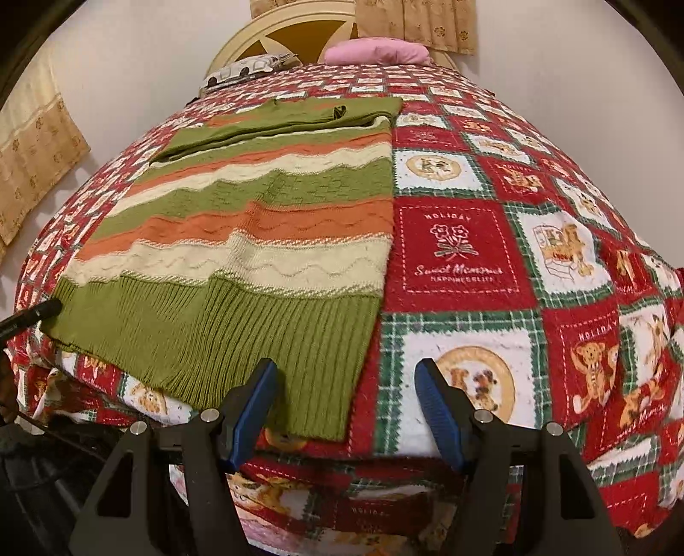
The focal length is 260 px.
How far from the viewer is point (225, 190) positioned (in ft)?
0.724

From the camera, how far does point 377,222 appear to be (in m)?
0.168

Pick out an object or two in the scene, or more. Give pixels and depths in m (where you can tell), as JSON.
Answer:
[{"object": "pillow", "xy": [376, 49]}, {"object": "curtain", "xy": [30, 158]}, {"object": "blanket", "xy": [462, 256], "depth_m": 0.156}, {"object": "sweater", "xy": [265, 223], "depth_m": 0.182}]

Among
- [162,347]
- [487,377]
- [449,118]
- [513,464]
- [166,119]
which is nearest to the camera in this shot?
[513,464]

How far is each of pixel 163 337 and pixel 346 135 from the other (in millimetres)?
271

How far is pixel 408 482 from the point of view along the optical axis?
0.504 ft

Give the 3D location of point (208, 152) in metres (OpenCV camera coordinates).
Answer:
(-0.202, -0.211, 0.311)

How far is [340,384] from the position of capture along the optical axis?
0.120 meters

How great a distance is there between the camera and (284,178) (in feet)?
0.693

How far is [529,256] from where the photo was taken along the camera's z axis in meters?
0.149

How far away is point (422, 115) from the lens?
0.341 meters

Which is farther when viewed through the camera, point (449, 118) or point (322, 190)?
point (449, 118)

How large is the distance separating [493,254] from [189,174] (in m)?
0.343

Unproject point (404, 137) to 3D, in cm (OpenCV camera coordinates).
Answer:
(7.1, -18.5, 26.5)

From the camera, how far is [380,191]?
7.19 inches

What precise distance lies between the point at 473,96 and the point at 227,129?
0.585 m

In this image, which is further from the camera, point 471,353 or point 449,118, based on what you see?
point 449,118

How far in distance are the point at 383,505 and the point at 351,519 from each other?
28 mm
